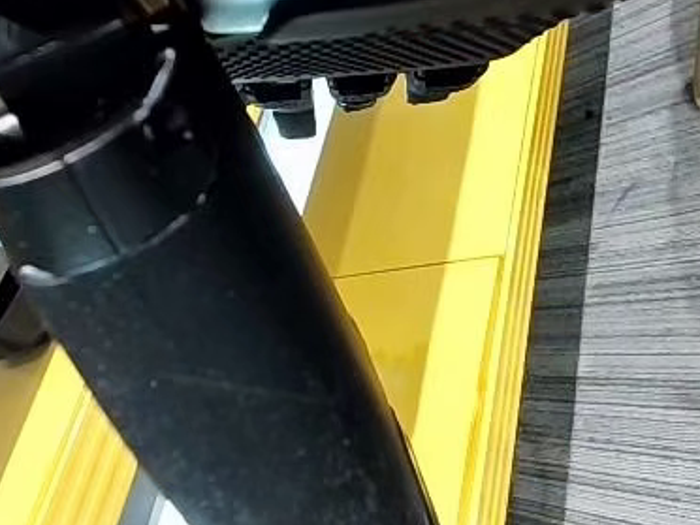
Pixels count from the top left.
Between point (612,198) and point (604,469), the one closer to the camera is point (604,469).
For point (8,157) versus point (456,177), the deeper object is point (456,177).
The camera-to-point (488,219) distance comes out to 68 centimetres.
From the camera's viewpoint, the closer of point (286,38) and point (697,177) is point (286,38).
